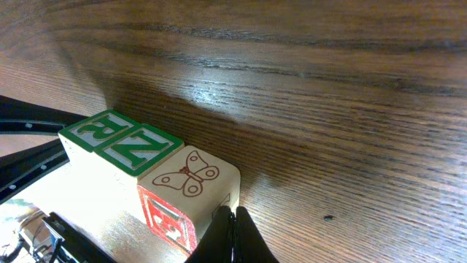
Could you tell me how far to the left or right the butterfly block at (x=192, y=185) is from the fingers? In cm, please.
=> 1.5 cm left.
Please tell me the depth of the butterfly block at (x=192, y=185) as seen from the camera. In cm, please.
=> 9.0 cm.
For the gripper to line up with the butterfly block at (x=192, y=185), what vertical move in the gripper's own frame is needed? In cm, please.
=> 1.4 cm up.
